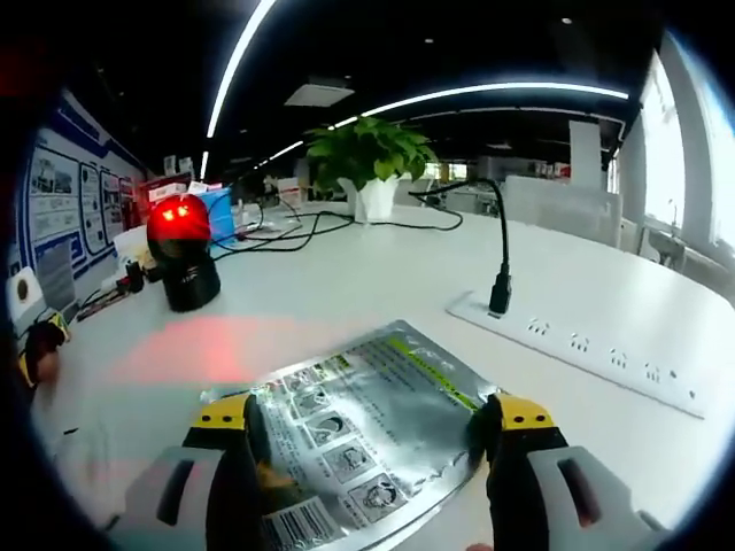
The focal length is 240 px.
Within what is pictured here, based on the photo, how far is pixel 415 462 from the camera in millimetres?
89

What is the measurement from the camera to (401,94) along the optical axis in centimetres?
336.3

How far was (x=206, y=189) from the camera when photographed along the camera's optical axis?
1.514 feet

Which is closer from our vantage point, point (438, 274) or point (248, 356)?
point (248, 356)

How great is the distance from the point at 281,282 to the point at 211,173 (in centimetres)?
666.3

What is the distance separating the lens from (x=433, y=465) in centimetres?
8.7

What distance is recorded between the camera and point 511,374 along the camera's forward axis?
136 mm

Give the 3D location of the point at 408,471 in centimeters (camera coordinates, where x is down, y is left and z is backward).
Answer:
(8.4, -1.2, -8.5)

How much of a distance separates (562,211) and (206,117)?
211.52 inches

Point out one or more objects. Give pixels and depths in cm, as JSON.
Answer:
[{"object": "white bench", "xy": [379, 287], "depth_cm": 26.5}, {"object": "potted plant", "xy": [373, 161], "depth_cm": 56.0}, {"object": "white power strip", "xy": [580, 344], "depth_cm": 14.8}, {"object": "black scanner", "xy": [184, 258], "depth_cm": 21.5}, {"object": "sheet goods", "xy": [368, 431], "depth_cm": 10.6}]

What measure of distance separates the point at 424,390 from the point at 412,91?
15.063 feet

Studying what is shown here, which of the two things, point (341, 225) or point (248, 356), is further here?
point (341, 225)

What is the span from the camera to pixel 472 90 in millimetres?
2813

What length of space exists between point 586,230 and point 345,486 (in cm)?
84.3

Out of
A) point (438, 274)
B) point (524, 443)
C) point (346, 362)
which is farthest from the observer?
point (438, 274)

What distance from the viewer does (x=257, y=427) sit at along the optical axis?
8.4 centimetres

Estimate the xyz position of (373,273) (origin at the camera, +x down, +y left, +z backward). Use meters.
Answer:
(-0.012, 0.010, -0.305)

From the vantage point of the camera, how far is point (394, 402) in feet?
0.403
